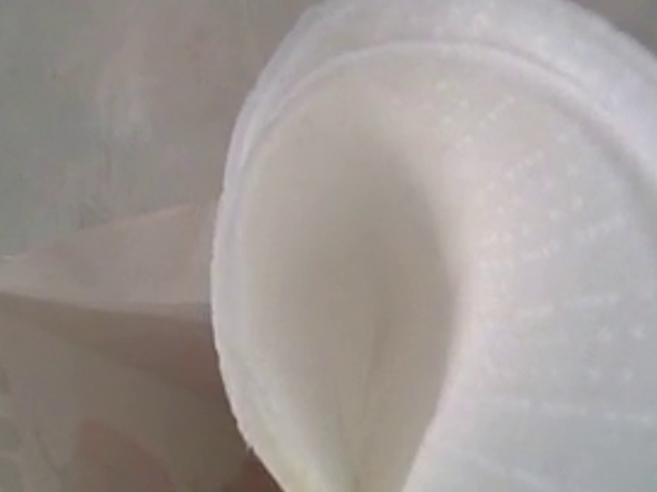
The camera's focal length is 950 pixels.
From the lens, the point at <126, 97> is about 45.7 cm away.
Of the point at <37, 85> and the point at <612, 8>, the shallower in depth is the point at <612, 8>.
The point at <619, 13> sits 40.6 cm from the camera.
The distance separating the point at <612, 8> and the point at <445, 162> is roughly 37.1 cm.
